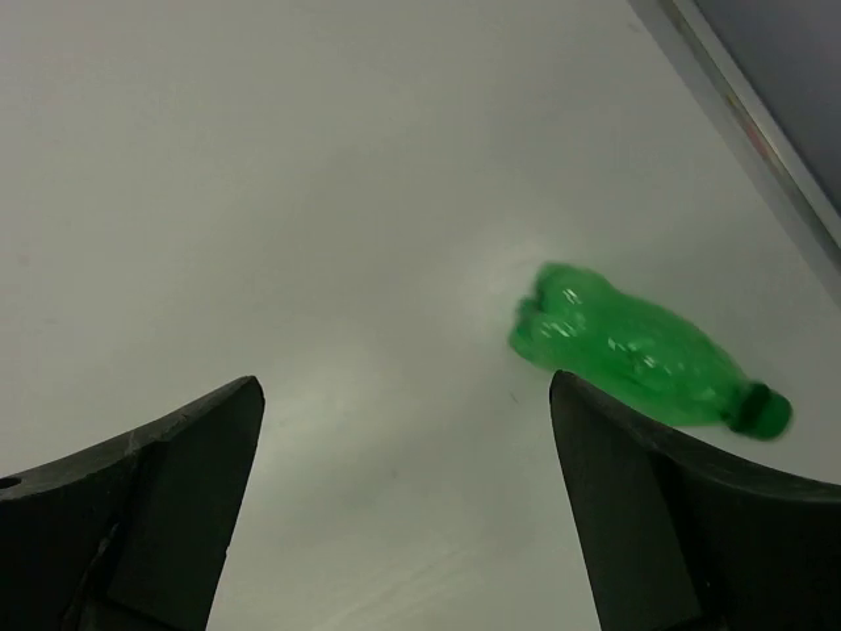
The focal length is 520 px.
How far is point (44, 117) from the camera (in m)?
0.368
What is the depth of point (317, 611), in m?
0.334
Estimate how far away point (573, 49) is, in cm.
32.8
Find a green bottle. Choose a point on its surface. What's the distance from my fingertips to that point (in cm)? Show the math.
Where the fingertips would meet: at (404, 386), depth ≈ 14.9 cm
Green bottle: at (626, 345), depth ≈ 28.8 cm
Forward = object depth - fingertip depth = 28.8 - 14.9 = 13.9 cm
Right of the fingertips ≈ 11.8 cm
Down from the fingertips ≈ -0.5 cm
Straight-line distance = √(forward² + right² + down²) = √(13.9² + 11.8² + (-0.5)²) = 18.2 cm
